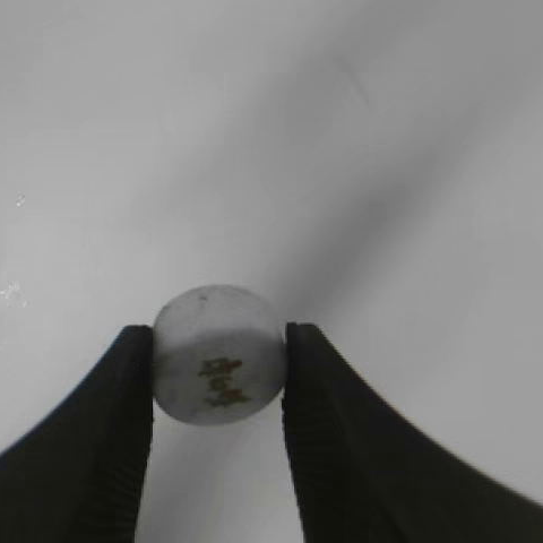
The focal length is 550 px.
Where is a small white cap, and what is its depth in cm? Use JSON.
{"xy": [221, 354], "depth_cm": 10.3}
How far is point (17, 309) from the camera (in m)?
0.307
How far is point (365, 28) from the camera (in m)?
0.306
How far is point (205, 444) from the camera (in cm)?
33.0
